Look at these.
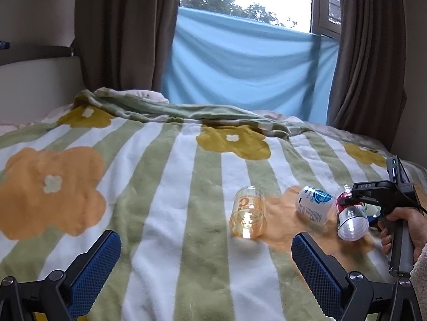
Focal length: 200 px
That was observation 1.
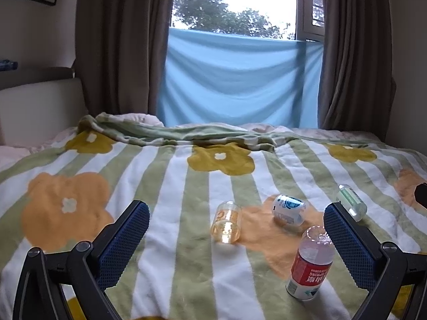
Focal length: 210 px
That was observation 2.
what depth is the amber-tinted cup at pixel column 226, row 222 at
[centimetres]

39.0

